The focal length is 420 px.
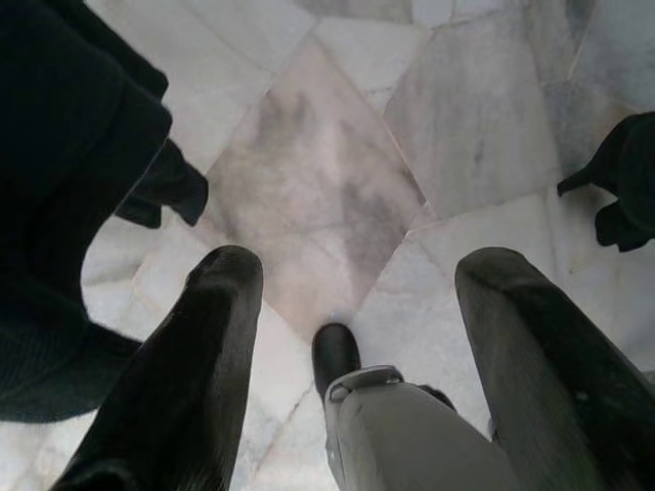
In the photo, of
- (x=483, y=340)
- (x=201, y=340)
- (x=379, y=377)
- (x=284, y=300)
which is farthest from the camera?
(x=284, y=300)

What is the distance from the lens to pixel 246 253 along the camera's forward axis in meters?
0.10

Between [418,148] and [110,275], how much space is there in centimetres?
50.0

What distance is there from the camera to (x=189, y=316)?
6.8 centimetres

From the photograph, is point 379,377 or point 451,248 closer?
point 379,377

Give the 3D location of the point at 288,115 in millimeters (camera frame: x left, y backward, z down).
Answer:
(68, -643, -198)

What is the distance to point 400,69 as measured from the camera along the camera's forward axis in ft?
2.18

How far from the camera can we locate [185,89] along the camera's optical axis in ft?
2.09

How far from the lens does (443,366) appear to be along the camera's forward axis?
62.0cm

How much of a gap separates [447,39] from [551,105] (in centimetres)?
20.1

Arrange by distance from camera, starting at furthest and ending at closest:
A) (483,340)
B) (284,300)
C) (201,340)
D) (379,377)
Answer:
(284,300), (379,377), (483,340), (201,340)

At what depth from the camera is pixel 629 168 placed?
1.600 ft

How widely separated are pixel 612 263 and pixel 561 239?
0.09 m

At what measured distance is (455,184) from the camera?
0.65 meters

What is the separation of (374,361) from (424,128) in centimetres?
36.8

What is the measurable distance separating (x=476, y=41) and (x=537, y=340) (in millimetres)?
734

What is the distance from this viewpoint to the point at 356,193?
0.64 m

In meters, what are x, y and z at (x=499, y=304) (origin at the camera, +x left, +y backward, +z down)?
(-0.032, -0.080, 0.012)

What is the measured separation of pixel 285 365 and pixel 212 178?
296 millimetres

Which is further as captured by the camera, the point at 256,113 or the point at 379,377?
the point at 256,113

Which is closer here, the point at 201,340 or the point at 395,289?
the point at 201,340

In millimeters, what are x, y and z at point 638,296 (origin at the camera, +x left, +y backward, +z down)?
(-483, -657, 84)

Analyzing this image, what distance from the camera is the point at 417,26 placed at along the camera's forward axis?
26.56 inches
